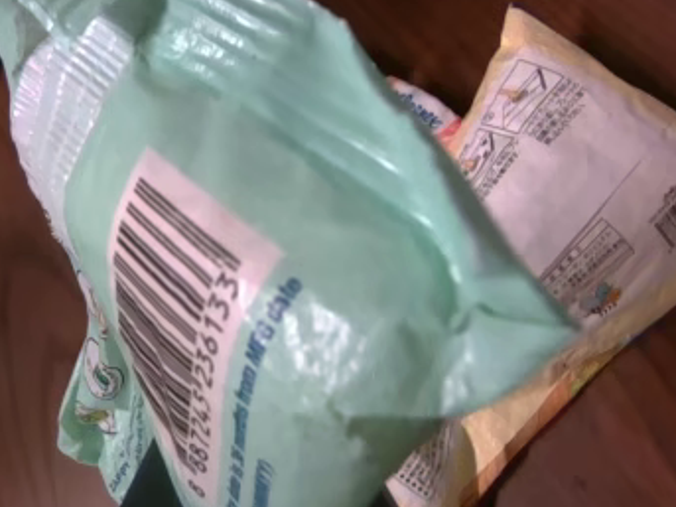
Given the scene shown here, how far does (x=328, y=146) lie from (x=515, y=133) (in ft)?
0.678

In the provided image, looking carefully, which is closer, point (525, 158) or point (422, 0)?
point (525, 158)

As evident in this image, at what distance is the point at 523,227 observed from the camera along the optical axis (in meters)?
0.245

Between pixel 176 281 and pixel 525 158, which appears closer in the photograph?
pixel 176 281

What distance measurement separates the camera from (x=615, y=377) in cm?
28.5

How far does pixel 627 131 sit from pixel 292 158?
21.1 centimetres

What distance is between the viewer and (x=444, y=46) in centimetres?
34.7

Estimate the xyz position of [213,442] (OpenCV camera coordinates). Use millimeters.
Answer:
(-12, 18, 61)

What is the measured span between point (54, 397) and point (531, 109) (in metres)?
0.303

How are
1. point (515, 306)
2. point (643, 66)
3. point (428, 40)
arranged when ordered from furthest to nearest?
1. point (428, 40)
2. point (643, 66)
3. point (515, 306)

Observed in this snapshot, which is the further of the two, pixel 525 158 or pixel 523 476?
pixel 523 476

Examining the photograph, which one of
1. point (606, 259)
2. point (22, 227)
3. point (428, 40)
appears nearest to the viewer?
point (606, 259)

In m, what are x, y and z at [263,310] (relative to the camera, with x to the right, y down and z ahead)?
(-0.007, 0.005, 0.056)

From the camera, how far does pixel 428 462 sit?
0.857 ft

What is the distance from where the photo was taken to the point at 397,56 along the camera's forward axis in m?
0.354

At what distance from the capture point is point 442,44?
1.140 feet

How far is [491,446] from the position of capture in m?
0.276

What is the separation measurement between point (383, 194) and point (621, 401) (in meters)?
0.254

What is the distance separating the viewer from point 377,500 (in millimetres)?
67

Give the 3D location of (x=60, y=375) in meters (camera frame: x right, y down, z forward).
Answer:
(-0.168, 0.075, 0.370)

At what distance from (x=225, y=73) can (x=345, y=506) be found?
0.144ft

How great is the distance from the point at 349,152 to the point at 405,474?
8.59 inches

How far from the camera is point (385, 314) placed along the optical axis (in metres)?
0.054
